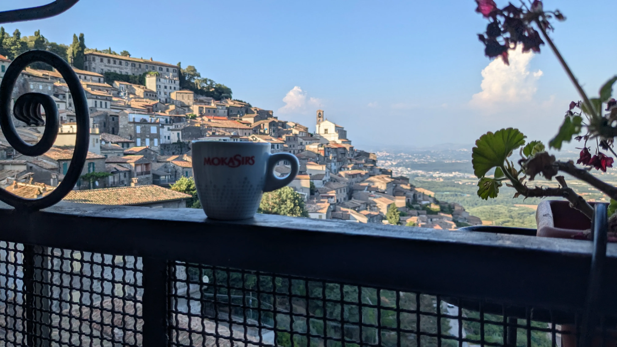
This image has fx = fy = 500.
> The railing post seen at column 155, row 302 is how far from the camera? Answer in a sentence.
The railing post seen at column 155, row 302 has a depth from the camera of 460 mm.
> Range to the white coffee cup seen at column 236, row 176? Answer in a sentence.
The white coffee cup seen at column 236, row 176 lies at roughly 428 mm from the camera.
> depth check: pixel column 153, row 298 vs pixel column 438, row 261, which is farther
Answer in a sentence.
Of pixel column 153, row 298 and pixel column 438, row 261, the more remote from the camera is pixel column 153, row 298.
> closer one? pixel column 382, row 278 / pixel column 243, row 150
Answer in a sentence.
From the camera's viewpoint, the closer of pixel column 382, row 278 and pixel column 243, row 150 is pixel column 382, row 278.
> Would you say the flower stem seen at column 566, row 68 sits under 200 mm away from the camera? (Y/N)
N
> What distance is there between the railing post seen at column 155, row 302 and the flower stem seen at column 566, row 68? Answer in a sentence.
The railing post seen at column 155, row 302 and the flower stem seen at column 566, row 68 are 389 mm apart.
